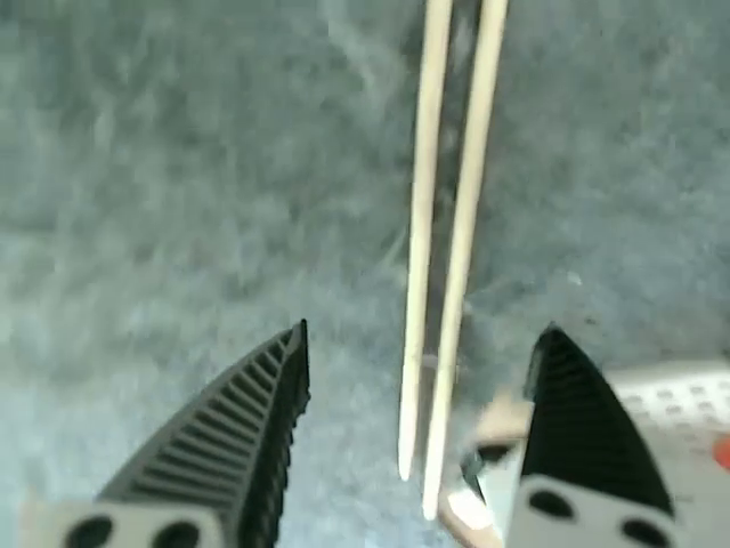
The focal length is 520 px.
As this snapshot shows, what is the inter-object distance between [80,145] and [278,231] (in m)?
0.050

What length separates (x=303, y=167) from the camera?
129 millimetres

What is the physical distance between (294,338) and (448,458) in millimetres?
102

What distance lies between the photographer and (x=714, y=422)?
0.158 m

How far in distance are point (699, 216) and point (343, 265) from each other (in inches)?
4.03

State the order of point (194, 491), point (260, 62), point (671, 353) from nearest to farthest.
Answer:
point (194, 491) < point (260, 62) < point (671, 353)

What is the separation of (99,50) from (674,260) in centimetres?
16.1

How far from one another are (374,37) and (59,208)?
0.085m

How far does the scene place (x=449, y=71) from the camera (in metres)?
0.121

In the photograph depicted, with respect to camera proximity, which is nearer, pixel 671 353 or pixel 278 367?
pixel 278 367

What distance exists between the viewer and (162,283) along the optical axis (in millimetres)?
143

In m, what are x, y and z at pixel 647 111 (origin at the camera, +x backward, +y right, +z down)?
(-0.133, 0.075, -0.041)

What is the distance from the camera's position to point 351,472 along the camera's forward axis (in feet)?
0.640

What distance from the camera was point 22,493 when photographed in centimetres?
18.4

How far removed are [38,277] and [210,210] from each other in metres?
0.050

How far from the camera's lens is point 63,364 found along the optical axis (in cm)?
15.4

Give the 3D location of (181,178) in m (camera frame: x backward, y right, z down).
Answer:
(-0.127, -0.042, -0.022)

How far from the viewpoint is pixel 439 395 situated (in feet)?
0.559

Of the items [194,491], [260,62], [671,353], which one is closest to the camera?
[194,491]

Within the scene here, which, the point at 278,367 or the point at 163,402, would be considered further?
the point at 163,402

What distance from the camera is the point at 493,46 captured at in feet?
0.385

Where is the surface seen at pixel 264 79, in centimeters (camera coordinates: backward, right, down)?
(-11.7, -2.1, -4.3)

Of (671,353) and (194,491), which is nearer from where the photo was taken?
(194,491)
